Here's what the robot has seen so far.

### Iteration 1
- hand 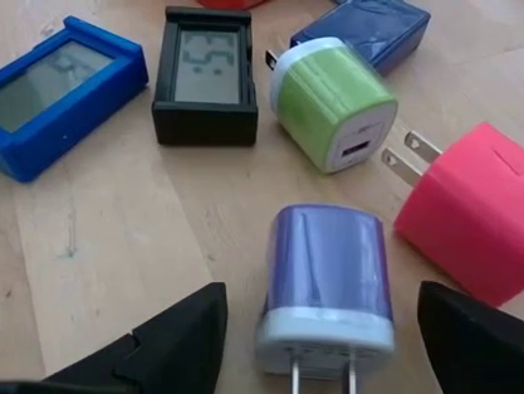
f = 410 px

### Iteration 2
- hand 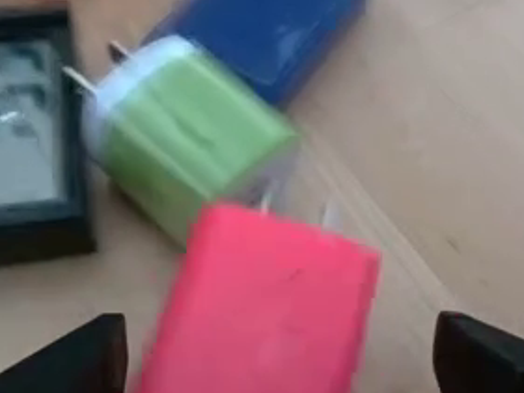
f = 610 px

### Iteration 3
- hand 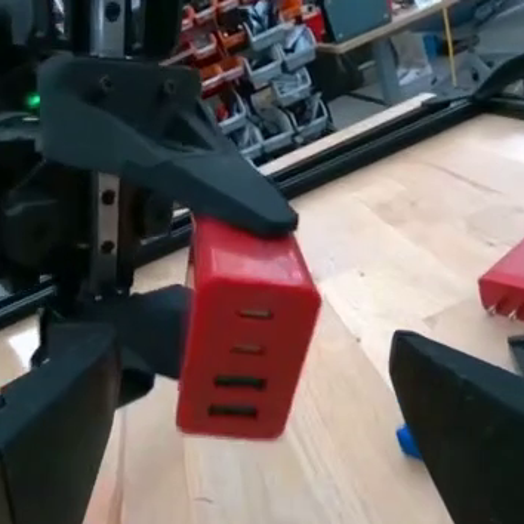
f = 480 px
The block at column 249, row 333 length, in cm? roughly 4.9cm
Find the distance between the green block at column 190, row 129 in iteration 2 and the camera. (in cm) roughly 11.2cm
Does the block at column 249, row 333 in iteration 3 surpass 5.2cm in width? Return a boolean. false
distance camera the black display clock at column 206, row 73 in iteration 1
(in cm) roughly 14.6cm
